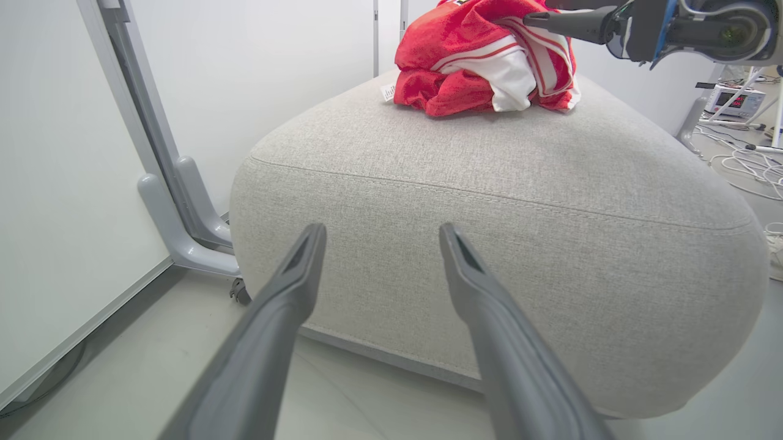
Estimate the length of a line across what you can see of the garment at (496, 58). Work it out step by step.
Actual span ≈ 19.6 cm
Edge pixels: (395, 58), (573, 58)
Apparent span = 573 - 395 = 178 px
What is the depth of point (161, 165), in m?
0.528
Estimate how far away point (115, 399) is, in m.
0.412
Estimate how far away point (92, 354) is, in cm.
46.9
